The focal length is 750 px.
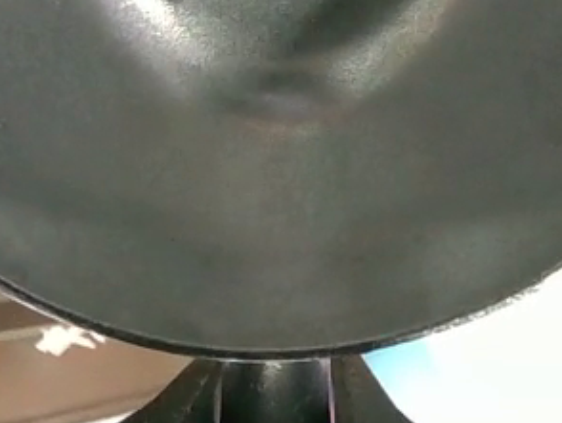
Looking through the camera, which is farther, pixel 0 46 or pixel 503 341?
pixel 503 341

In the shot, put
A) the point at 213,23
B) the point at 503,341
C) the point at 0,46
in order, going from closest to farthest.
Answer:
the point at 0,46 → the point at 213,23 → the point at 503,341

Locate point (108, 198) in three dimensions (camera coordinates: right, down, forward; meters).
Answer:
(-0.028, -0.002, 0.122)

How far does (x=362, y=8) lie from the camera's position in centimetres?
13.5

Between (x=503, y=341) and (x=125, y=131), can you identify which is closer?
(x=125, y=131)

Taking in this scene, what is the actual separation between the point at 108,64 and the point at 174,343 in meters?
0.05

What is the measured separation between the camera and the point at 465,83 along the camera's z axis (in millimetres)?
127

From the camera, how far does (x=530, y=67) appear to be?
12.0cm

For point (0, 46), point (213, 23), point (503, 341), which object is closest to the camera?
point (0, 46)

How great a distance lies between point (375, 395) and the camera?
10.5 centimetres

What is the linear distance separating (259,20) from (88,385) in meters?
0.23

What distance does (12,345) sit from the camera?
321mm

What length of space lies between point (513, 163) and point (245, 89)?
50mm

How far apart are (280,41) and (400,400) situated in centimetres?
58.1

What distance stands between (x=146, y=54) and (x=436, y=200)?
0.06 metres

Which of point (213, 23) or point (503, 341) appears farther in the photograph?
point (503, 341)

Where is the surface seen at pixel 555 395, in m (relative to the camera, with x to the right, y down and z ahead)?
(0.253, 0.169, 0.675)

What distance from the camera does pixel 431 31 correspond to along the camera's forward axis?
132mm

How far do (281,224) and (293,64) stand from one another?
3.1 centimetres

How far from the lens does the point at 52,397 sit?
0.32 metres

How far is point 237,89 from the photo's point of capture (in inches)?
5.48

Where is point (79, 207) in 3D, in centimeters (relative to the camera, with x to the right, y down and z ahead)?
(-3.1, 0.0, 11.8)

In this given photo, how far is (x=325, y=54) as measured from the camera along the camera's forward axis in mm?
138
